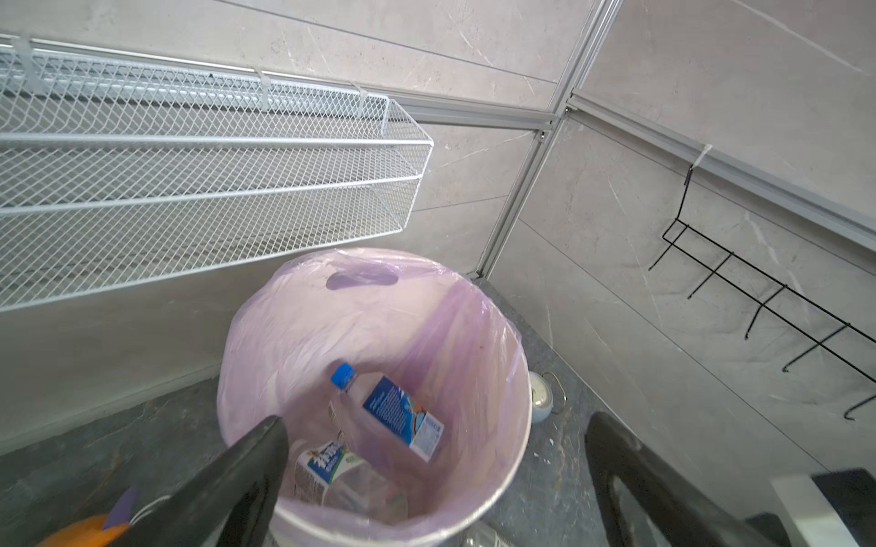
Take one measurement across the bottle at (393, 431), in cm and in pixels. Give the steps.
Real size ≈ 16.9 cm
Endpoints: (331, 378), (429, 461)
Size in the image = √((429 − 331)² + (461 − 378)²) = 128 px
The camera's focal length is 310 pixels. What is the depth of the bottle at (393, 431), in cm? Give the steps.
Distance from the camera = focal length × real size ÷ size in the image = 310 × 16.9 ÷ 128 = 40.9 cm
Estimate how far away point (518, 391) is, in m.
0.278
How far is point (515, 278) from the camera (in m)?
0.873
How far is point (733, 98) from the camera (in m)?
0.474
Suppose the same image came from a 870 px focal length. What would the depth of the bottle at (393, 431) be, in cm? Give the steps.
Distance from the camera = focal length × real size ÷ size in the image = 870 × 16.9 ÷ 128 = 114.9 cm
